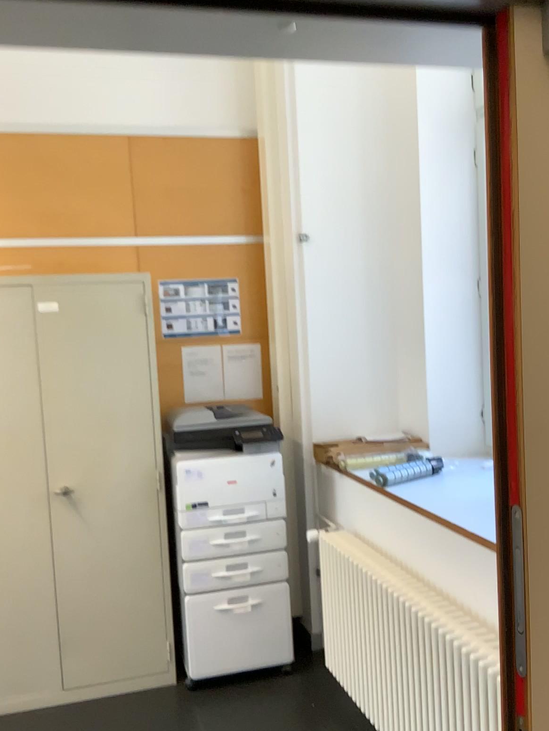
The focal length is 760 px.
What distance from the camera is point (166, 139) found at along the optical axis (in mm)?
3904

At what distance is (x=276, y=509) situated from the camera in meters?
3.47

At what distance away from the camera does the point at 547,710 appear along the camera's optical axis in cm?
99

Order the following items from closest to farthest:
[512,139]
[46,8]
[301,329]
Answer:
1. [46,8]
2. [512,139]
3. [301,329]

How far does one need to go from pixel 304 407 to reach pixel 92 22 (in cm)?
296

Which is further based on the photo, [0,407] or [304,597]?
[304,597]

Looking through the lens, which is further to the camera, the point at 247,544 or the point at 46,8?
the point at 247,544

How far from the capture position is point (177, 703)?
3.28 metres

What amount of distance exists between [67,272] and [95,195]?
42 cm

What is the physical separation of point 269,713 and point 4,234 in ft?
8.26

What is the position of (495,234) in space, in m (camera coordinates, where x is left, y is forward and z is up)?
(-0.28, 0.96, 0.17)

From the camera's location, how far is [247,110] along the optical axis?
3986 millimetres

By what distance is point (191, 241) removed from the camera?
12.9ft

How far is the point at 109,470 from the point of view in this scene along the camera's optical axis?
3382mm

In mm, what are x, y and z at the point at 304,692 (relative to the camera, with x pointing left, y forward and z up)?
(-131, 3293, -1430)

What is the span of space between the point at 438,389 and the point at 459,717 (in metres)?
1.71

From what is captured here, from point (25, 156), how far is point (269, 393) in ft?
5.51

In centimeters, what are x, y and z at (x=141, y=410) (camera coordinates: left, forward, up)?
(59, 341, -20)

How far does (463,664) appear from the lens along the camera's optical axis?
6.90 feet

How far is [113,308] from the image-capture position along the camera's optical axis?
3356 mm

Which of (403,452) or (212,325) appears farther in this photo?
(212,325)

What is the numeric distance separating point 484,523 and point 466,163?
1806mm

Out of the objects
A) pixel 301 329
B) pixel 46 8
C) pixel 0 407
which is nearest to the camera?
pixel 46 8
